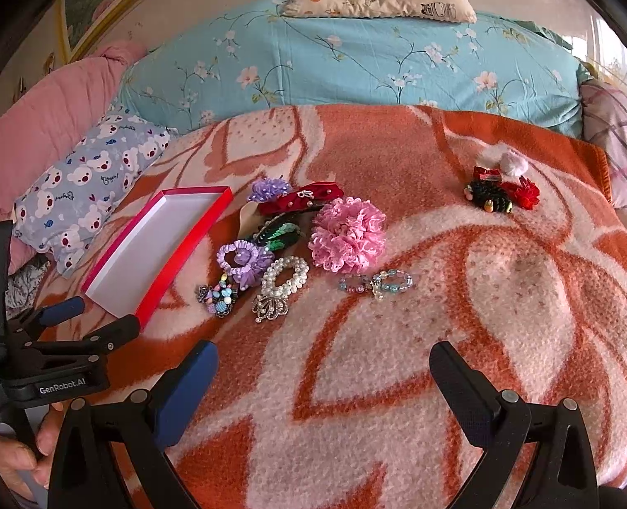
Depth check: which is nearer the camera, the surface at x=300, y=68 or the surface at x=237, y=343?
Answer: the surface at x=237, y=343
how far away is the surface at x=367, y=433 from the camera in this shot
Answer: 14.5 cm
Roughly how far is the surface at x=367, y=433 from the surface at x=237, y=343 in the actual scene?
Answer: 15.0 cm
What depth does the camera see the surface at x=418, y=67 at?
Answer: 43.3 cm
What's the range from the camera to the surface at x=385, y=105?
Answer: 48.5 cm
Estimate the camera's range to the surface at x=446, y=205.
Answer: 30.0 cm
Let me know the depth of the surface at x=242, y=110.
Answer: 59.2 cm
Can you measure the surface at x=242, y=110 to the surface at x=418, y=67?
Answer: 46.0 cm
